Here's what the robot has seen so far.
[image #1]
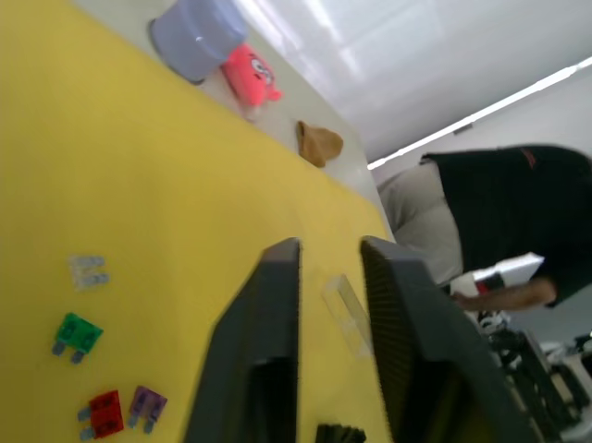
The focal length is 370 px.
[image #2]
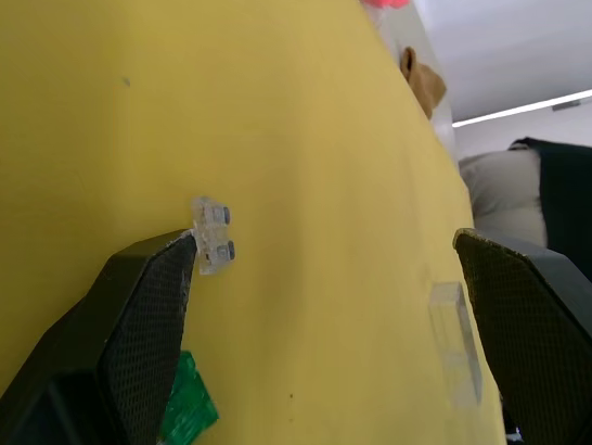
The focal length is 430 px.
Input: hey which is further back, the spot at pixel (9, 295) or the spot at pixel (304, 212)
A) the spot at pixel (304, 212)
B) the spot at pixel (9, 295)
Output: A)
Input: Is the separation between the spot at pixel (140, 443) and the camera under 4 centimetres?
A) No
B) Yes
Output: A)
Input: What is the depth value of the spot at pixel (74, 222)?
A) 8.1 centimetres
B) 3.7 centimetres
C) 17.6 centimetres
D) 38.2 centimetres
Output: A)
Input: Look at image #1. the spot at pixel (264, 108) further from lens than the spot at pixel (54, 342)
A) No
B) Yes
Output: B)
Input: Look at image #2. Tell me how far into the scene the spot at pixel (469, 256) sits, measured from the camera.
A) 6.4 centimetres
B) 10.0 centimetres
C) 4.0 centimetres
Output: B)
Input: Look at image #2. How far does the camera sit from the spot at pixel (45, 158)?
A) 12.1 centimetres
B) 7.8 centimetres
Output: B)
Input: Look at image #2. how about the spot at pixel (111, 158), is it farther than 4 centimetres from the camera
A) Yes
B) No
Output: A)
